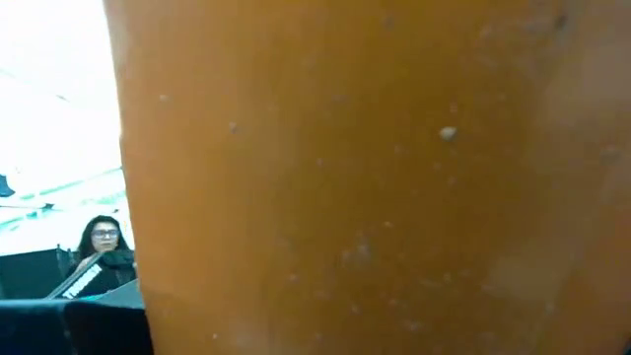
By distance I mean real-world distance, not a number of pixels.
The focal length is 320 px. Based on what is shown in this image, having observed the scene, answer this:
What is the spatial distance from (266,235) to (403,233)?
0.067ft

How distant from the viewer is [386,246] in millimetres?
47

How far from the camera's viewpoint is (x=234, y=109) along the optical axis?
1.78 inches

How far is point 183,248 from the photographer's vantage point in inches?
2.03

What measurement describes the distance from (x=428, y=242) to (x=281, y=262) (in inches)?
0.87

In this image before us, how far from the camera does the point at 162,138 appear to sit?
49 mm

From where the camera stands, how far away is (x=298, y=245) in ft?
0.157

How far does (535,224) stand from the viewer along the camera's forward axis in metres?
0.045

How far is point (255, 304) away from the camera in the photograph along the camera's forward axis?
51mm

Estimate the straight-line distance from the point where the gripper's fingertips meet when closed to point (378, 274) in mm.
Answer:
62

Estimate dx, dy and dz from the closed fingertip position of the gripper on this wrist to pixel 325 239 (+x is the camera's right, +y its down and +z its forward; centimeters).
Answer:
(-0.9, -1.0, -6.2)

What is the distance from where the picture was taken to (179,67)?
4.5 centimetres

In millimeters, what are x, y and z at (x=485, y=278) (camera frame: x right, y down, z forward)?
(25, 15, 47)

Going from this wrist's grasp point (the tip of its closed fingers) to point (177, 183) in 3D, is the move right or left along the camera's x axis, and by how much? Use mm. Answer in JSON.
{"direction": "left", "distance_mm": 32}

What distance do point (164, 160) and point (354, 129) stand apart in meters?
0.030

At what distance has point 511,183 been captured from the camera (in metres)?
0.044

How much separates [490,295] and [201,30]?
5.6cm

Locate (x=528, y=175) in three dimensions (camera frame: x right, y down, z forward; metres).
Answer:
(0.030, -0.001, 0.043)

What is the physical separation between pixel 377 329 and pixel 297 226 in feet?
0.068

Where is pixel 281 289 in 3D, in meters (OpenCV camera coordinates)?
(-0.005, 0.017, 0.050)
